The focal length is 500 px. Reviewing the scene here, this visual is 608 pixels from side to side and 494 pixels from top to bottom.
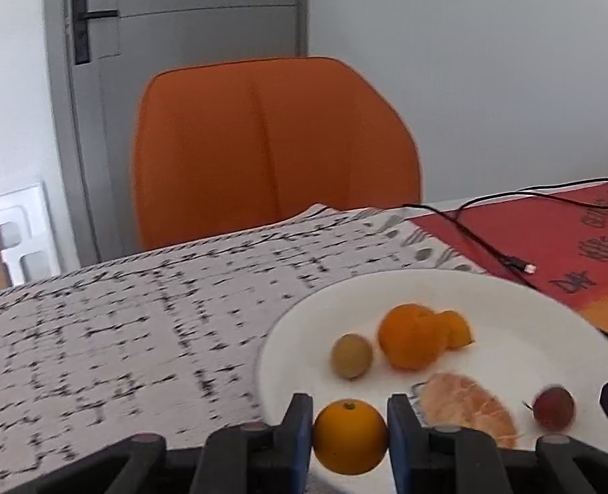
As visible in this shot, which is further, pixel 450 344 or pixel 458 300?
pixel 458 300

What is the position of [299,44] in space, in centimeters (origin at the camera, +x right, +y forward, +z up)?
(-2.9, 169.4, 72.9)

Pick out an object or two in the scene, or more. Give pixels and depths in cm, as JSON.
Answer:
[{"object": "white plate", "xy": [558, 330], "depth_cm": 28.4}, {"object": "brown longan", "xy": [352, 355], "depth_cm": 28.5}, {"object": "red lychee", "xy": [553, 407], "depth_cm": 22.6}, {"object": "orange chair", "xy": [271, 143], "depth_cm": 78.9}, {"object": "peeled citrus segment", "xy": [468, 410], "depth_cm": 23.6}]

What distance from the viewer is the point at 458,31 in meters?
1.033

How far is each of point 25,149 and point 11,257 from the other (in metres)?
0.357

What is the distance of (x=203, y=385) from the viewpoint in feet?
0.965

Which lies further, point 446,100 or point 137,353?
point 446,100

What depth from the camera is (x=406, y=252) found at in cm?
44.2

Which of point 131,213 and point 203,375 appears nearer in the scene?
point 203,375

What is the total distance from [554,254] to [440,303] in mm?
206

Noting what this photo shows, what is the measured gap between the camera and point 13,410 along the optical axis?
0.268 metres

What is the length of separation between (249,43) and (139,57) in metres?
0.381

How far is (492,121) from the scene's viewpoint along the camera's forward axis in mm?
1007

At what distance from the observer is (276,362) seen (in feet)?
0.865

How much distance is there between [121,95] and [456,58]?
1.032 metres

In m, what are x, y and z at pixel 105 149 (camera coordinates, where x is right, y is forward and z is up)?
(-0.654, 1.528, 0.327)

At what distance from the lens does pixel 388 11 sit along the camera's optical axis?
1248mm

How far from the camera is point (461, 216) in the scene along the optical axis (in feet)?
1.797
